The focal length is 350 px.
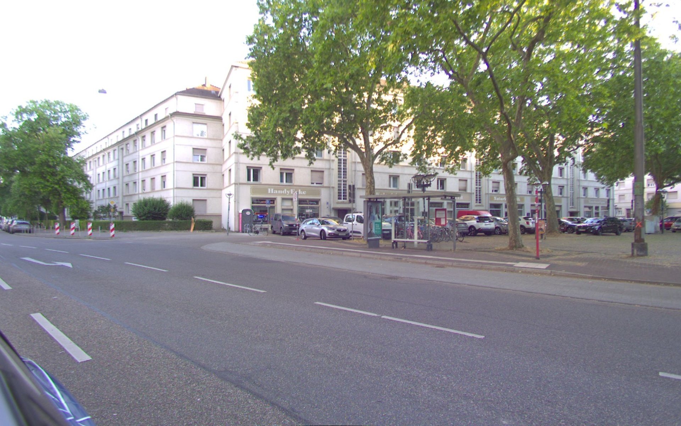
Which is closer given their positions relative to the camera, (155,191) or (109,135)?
(155,191)

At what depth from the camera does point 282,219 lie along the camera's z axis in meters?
33.0

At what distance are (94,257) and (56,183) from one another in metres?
39.7

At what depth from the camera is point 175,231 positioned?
114ft

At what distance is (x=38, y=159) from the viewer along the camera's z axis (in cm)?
4549

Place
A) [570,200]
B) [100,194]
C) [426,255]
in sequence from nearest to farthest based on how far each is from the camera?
1. [426,255]
2. [570,200]
3. [100,194]

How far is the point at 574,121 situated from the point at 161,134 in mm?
43664

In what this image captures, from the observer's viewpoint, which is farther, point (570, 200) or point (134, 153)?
point (570, 200)

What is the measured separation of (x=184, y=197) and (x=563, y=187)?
5825 cm

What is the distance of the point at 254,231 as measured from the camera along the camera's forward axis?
30511 millimetres

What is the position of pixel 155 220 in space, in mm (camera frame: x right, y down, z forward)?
(-19033, 922, 37556)

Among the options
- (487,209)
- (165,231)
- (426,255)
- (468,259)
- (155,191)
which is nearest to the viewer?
(468,259)

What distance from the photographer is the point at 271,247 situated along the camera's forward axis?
18.7m

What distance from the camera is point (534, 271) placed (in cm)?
1067

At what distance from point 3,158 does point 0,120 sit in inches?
170

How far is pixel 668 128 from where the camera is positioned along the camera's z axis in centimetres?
2142

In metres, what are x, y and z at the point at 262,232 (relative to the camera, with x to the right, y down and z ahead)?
(-6.33, 1.79, 30.92)

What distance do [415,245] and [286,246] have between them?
7018 mm

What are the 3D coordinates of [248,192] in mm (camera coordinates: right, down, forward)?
(-8910, -1867, 36128)

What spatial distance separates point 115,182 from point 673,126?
68268 mm

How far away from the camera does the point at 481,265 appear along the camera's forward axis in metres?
11.7

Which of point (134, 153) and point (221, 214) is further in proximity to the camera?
point (134, 153)

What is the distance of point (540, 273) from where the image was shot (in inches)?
417
